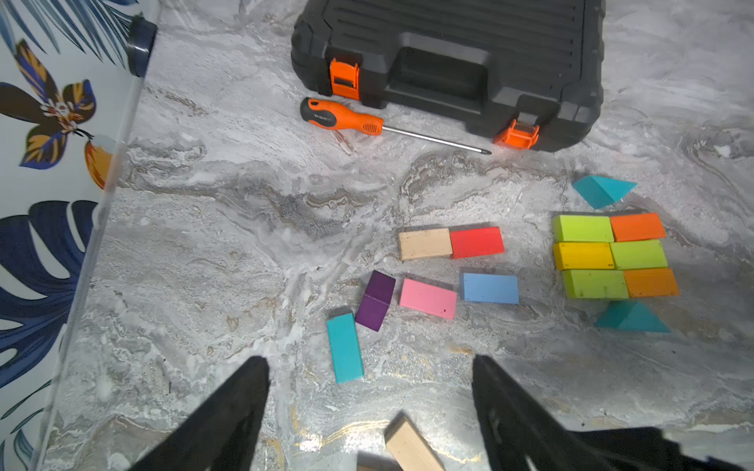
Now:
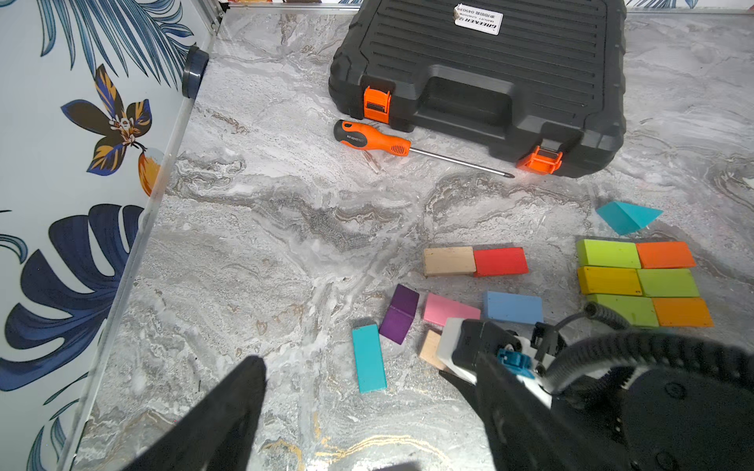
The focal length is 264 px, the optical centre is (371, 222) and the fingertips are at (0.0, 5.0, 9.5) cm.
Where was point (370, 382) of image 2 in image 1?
[347, 372]
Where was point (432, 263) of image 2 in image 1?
[408, 248]
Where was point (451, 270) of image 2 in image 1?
[427, 253]
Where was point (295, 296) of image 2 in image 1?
[267, 288]
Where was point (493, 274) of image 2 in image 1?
[469, 255]
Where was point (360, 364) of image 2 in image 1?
[336, 354]
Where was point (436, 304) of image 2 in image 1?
[413, 289]
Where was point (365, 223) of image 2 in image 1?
[337, 209]
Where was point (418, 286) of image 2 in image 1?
[394, 271]
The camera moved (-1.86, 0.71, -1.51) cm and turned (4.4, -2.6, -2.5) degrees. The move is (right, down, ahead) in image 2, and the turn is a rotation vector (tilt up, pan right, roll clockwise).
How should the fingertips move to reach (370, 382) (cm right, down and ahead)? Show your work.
Same point in image 1: (347, 372)
Lens distortion: small
Corrected for the turn = (347, 372) rotated by (-4.4, 2.6, 2.5) degrees = (351, 398)
Disparity in x = 351 − 370 = -19 px
Pixels from centre = 351 − 371 = -20 px
Depth = (focal length × move right − pixels from centre × move ahead) / disparity = (264 × (-1.86) − (-20) × (-1.51)) / (-19) = (-491.04 − 30.2) / (-19) = -521.24 / (-19) = 27.4 cm
Right of the camera ≈ -0.1 cm
Down from the camera ≈ 15.6 cm
From the fingertips = (right, down, depth) − fingertips = (-0.1, 15.6, 27.4) − (0.0, 5.0, 9.5) = (-0.1, 10.6, 17.9) cm
Between the fingers? no
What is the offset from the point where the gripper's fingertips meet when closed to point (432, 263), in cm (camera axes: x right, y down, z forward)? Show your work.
Same point in image 1: (408, 248)
Lens distortion: small
Corrected for the turn = (408, 248) rotated by (-4.4, 2.6, 2.5) degrees = (419, 271)
Disparity in x = 419 − 432 = -13 px
Pixels from centre = 419 − 371 = 48 px
Depth = (focal length × move right − pixels from centre × move ahead) / disparity = (264 × (-1.86) − 48 × (-1.51)) / (-13) = (-491.04 − (-72.48)) / (-13) = -418.56 / (-13) = 32.2 cm
Right of the camera ≈ 7.4 cm
Down from the camera ≈ 4.7 cm
From the fingertips = (right, down, depth) − fingertips = (7.4, 4.7, 32.2) − (0.0, 5.0, 9.5) = (7.4, -0.3, 22.7) cm
Between the fingers? no
